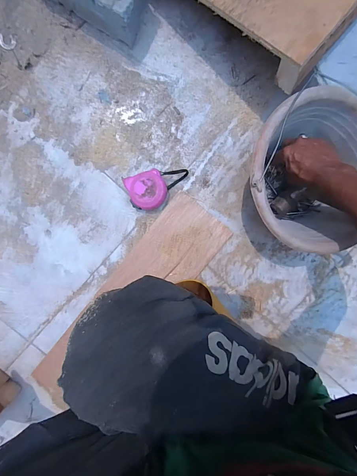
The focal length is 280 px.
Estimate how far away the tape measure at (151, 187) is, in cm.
57.8
